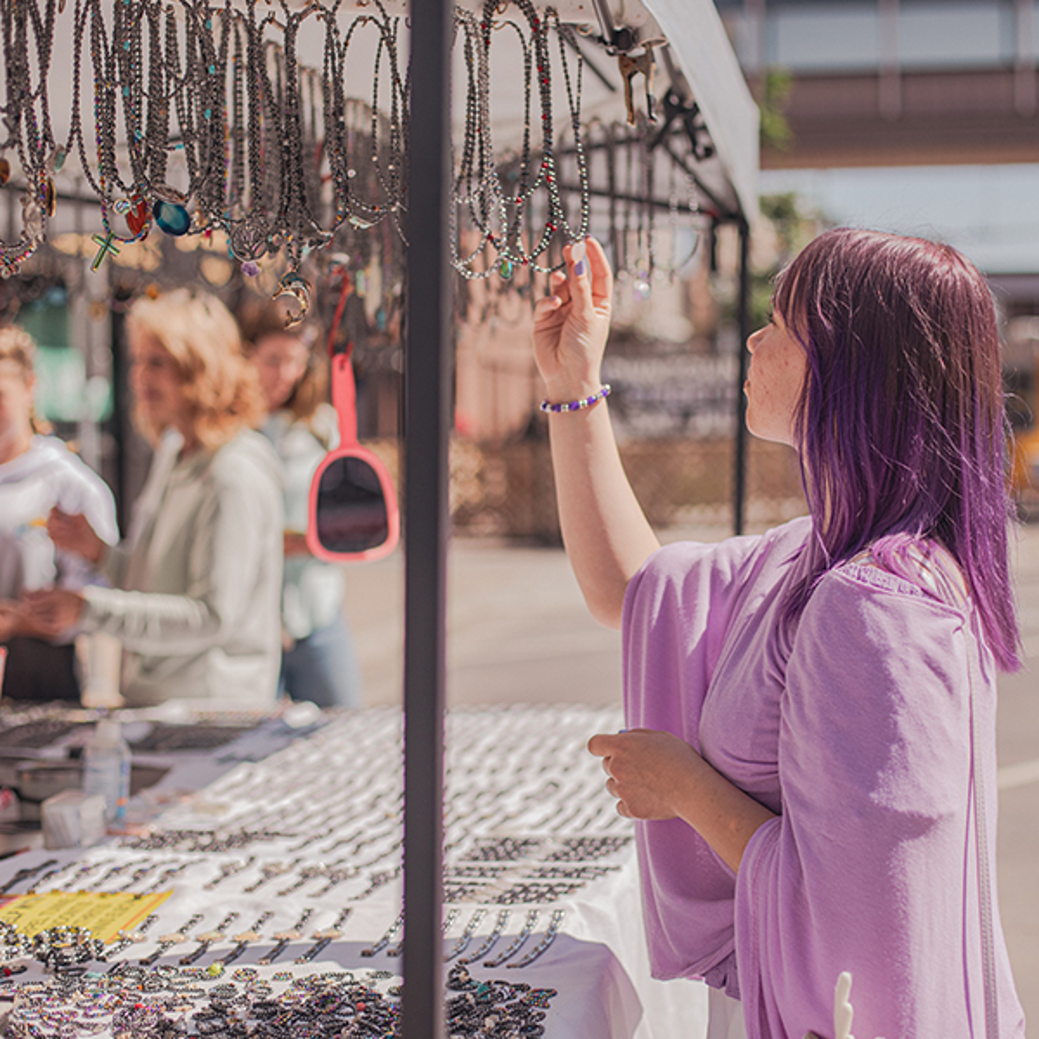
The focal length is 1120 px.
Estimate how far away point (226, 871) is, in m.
1.892
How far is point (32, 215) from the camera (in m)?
1.551
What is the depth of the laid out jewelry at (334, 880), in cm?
186.3
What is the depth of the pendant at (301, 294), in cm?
147.3
